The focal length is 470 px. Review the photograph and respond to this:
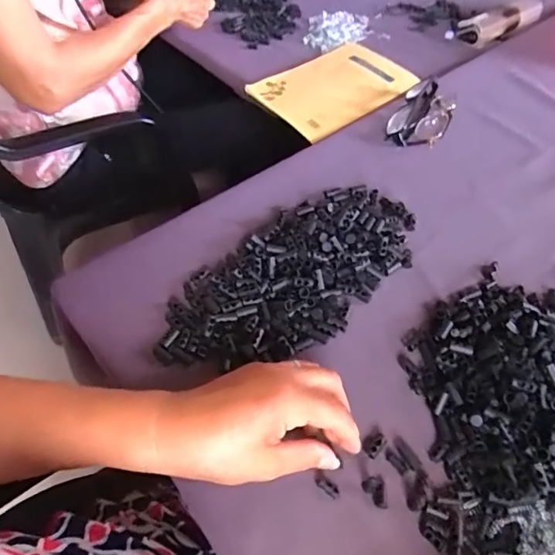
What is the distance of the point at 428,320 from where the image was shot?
1.370 ft

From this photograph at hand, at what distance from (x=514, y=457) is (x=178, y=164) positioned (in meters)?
0.648

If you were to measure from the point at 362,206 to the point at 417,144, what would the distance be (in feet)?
0.477

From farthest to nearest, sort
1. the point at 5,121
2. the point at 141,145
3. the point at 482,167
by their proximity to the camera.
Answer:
1. the point at 141,145
2. the point at 5,121
3. the point at 482,167

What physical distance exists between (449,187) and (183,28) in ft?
1.525

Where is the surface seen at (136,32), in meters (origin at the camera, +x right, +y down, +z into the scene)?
(-0.193, -0.334, 0.639)

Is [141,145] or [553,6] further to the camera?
[553,6]

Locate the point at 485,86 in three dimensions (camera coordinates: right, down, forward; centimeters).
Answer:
(28.4, -26.0, 63.9)

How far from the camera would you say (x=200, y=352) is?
1.264ft

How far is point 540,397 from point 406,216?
21.5cm

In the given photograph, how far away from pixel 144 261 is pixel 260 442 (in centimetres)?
22.3

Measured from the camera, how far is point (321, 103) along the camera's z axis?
622mm

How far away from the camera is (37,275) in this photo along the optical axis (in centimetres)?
83.4

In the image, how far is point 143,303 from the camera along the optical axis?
41.3cm

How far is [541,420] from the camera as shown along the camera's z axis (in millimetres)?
340

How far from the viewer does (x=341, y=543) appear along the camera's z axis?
0.316 m

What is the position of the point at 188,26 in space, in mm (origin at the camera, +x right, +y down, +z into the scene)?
(-134, -381, 711)

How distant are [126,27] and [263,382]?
0.555 metres

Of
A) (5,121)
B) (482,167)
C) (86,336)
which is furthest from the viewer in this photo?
(5,121)

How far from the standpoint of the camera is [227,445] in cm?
28.8

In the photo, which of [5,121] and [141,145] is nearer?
[5,121]

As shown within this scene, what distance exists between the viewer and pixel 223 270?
17.10 inches
